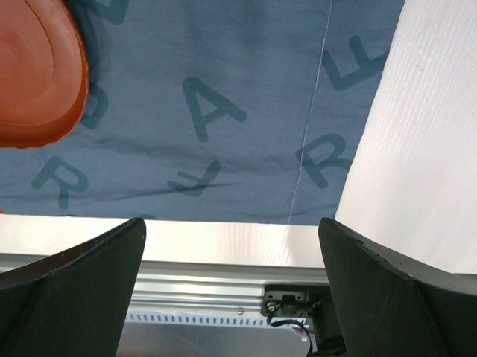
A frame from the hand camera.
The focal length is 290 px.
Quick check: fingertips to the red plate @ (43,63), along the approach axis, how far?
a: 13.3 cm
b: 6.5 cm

a

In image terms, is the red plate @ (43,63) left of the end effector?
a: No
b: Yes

b

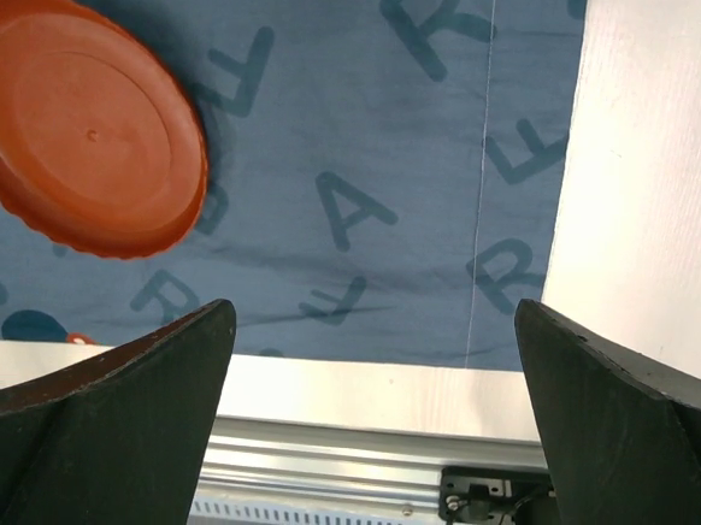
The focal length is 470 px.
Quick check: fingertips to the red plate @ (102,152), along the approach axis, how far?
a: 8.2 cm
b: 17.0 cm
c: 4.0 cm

b

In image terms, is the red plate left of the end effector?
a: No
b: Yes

b

